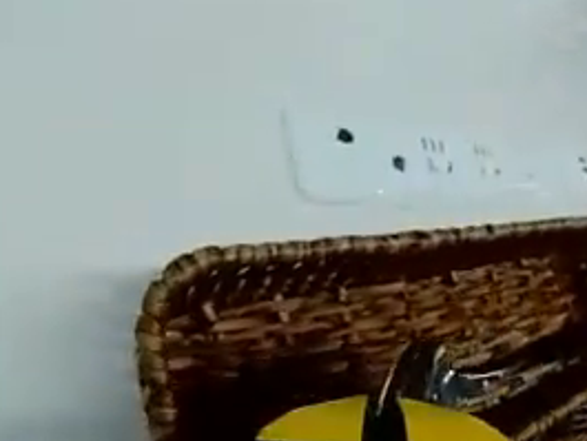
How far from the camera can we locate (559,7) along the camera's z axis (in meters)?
0.500

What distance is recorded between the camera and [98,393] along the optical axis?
14.8cm

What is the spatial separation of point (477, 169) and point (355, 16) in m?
0.132

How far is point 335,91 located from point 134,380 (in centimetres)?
18.1

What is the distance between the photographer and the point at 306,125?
0.234 m

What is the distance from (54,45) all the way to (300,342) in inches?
6.98

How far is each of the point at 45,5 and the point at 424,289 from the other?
23.8 cm

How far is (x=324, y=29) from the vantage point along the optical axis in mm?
275

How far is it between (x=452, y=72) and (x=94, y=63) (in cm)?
24.1

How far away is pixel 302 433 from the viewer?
0.094 meters

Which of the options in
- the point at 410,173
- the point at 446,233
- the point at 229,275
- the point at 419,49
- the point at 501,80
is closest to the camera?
the point at 229,275

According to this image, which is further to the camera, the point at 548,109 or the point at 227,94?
the point at 548,109

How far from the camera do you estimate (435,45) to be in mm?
318

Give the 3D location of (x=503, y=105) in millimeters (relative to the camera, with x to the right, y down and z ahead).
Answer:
(158, -86, 320)

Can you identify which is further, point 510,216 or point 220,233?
point 510,216

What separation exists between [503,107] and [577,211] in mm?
97

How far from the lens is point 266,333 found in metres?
0.174

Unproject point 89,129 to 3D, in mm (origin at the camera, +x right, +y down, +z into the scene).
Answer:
(-90, -36, 188)

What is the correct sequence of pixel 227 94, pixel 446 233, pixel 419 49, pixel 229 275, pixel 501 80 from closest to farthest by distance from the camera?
1. pixel 229 275
2. pixel 446 233
3. pixel 227 94
4. pixel 419 49
5. pixel 501 80

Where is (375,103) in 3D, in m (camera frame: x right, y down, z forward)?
(0.047, -0.068, 0.262)

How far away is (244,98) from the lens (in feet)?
0.746

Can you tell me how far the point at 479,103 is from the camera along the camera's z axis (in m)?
0.307

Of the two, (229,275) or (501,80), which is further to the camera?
(501,80)
